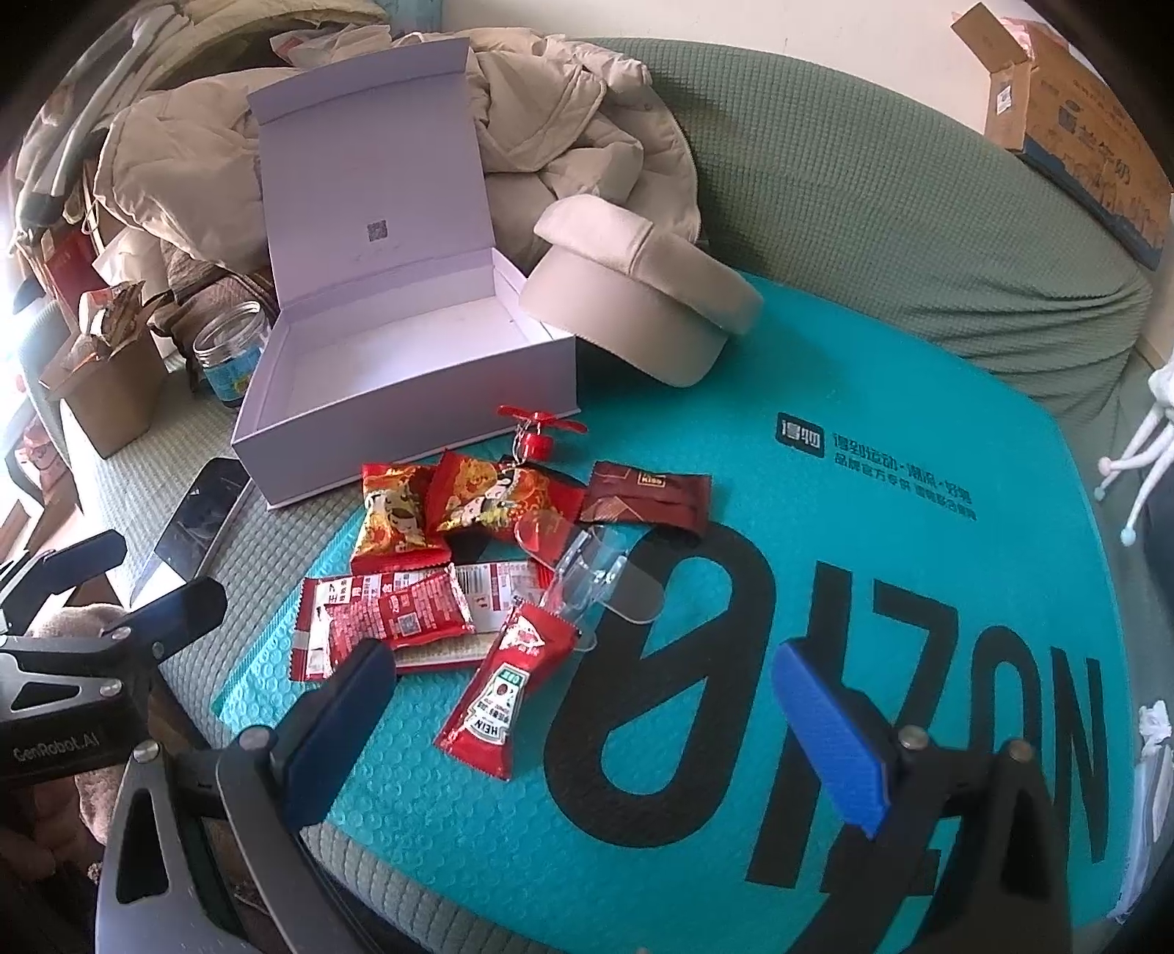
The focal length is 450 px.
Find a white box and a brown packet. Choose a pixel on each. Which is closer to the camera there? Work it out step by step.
White box: at (401, 339), depth ≈ 36.9 cm
Brown packet: at (621, 494), depth ≈ 24.6 cm
Compare the depths: 24.6 < 36.9
Closer: brown packet
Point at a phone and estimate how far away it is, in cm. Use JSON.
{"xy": [213, 494], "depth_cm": 24.7}
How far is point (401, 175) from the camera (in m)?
0.32
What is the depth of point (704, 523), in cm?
23.8
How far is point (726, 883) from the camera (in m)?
0.13
